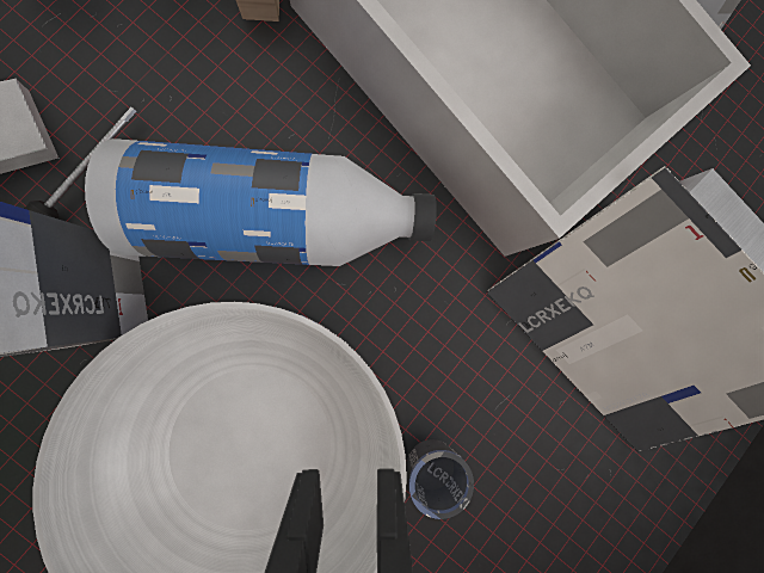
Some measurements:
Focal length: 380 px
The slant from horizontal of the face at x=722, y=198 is 0°.
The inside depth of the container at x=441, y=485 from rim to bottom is 1.1 inches.
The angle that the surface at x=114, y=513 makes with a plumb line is 46°.
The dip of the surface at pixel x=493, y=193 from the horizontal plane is 90°.
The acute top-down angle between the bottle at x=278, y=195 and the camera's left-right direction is 2°.
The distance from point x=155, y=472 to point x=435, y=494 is 7.3 inches.
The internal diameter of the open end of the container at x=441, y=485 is 1.4 inches.
